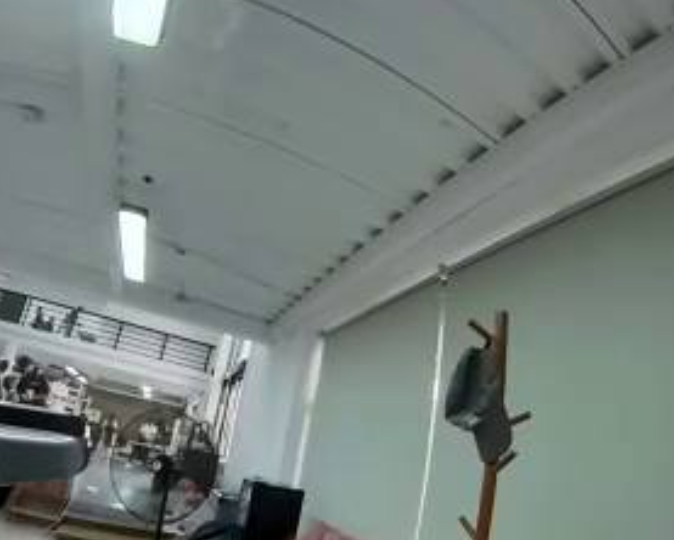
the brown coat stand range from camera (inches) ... 28.8
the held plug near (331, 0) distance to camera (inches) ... Held plug not found
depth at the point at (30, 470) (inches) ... 5.8
